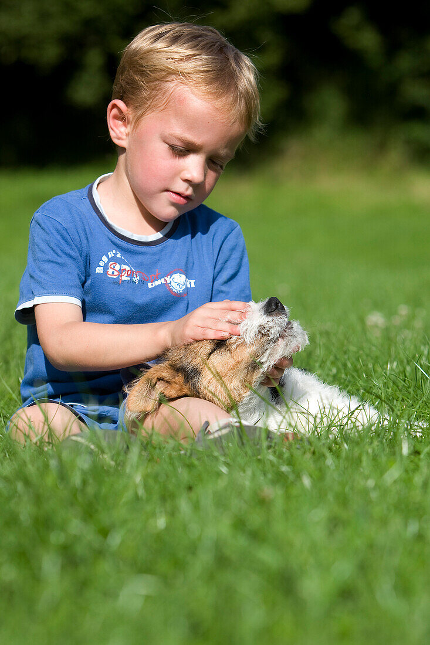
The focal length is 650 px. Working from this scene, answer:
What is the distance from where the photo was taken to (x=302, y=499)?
6.48 ft

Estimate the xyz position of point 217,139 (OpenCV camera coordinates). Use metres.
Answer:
(0.01, -0.90, 3.17)

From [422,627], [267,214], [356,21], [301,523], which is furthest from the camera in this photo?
[356,21]

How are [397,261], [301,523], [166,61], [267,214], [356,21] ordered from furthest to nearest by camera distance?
[356,21] → [267,214] → [397,261] → [166,61] → [301,523]

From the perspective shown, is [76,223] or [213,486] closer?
[213,486]

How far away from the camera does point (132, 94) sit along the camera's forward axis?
11.0 ft

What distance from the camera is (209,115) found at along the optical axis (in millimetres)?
3123

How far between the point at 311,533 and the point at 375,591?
0.23 meters

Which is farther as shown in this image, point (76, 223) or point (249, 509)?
point (76, 223)

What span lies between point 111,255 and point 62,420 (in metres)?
0.91

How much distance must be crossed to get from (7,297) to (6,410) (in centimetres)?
352

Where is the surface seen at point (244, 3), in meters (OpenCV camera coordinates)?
(1.25, -13.29, 26.95)

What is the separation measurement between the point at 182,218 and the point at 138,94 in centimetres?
74

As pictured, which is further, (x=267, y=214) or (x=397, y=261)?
(x=267, y=214)

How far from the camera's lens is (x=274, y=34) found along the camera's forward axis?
28.5 meters

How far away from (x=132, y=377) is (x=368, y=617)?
2019mm

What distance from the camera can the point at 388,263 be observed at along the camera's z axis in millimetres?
14602

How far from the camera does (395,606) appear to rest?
4.90ft

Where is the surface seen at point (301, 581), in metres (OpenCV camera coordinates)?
(0.21, 0.63, 1.58)

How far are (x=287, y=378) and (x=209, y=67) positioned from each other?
1606mm

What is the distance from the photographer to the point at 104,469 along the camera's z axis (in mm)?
2262

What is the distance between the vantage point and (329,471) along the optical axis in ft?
7.11

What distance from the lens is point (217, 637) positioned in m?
1.44
